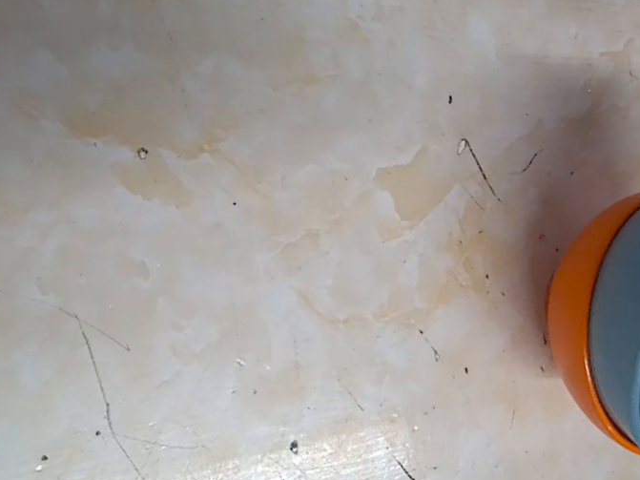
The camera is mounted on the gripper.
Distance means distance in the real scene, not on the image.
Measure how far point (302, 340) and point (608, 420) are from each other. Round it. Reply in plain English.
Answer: Between point (302, 340) and point (608, 420), the distance is 13 centimeters.
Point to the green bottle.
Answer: I can't answer that: there isn't a green bottle in the photo.
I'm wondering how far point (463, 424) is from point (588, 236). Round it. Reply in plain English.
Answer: The vector from point (588, 236) to point (463, 424) has a length of 10 centimeters.
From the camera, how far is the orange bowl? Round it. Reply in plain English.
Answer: Along the camera's viewing axis, the orange bowl is 27 centimeters out.
